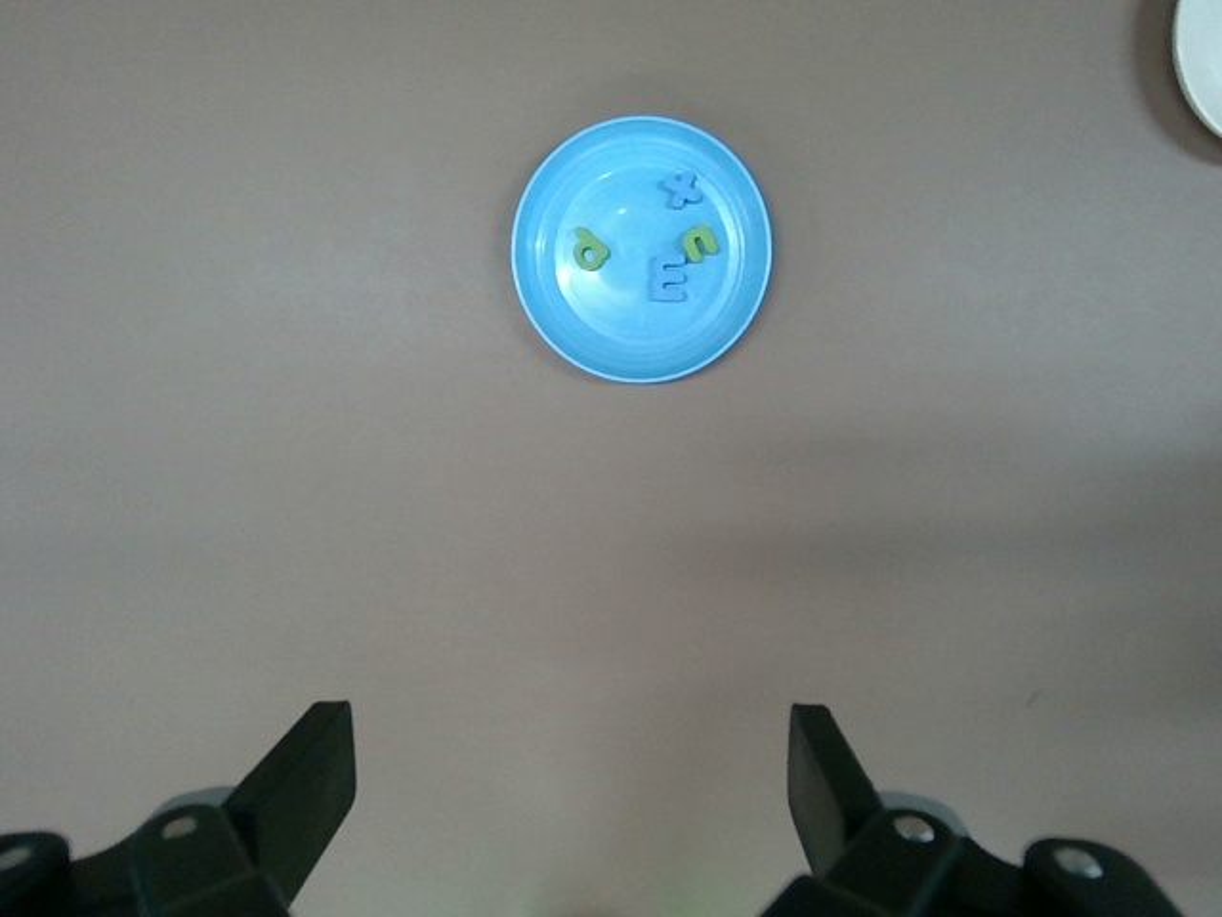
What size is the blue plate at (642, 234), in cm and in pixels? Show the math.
Actual size ≈ 19.8 cm
Edges: (641, 117), (641, 381)
Size in the image = 381 - 117 = 264 px
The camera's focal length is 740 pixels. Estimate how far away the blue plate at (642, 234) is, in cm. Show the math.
Depth = focal length · actual size / size in the image = 740 · 19.8 / 264 = 55.5 cm
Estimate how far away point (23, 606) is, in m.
0.644
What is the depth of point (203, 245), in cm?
59.4
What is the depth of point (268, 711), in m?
0.657
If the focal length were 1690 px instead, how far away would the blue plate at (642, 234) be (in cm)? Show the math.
Depth = focal length · actual size / size in the image = 1690 · 19.8 / 264 = 126.8 cm
